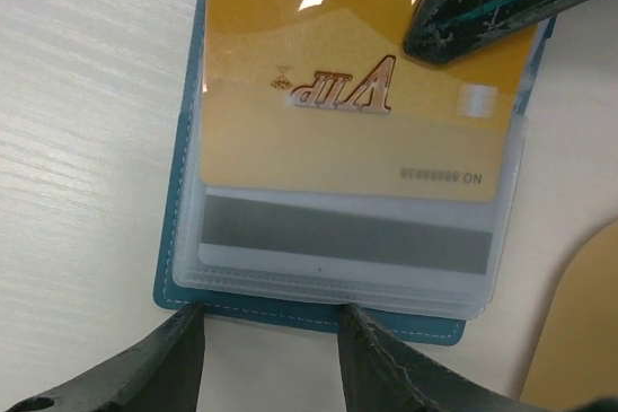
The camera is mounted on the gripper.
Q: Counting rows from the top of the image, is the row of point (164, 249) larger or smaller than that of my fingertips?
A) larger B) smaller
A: B
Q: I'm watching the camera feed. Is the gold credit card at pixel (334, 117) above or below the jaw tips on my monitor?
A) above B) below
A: A
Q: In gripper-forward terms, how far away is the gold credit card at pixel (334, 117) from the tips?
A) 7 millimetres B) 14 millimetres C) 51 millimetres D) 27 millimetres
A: D
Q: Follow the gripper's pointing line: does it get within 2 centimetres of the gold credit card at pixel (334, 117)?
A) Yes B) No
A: B
